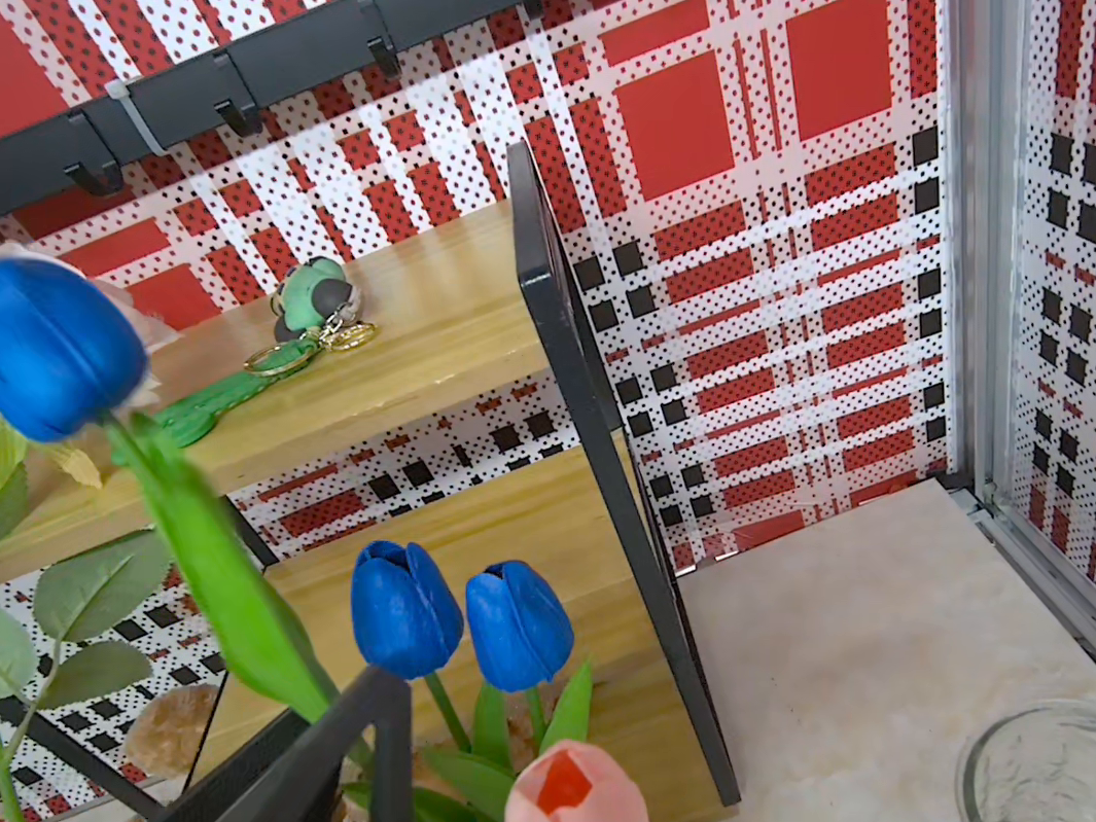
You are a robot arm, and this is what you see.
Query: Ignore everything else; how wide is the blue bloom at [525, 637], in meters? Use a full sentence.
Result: The span of the blue bloom at [525, 637] from edge to edge is 0.032 meters.
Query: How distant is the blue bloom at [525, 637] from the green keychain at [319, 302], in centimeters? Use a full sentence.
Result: The green keychain at [319, 302] and the blue bloom at [525, 637] sit about 19.1 centimeters from each other.
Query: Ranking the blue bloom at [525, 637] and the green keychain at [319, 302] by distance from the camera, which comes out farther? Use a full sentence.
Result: Out of the blue bloom at [525, 637] and the green keychain at [319, 302], the one further from the camera is the green keychain.
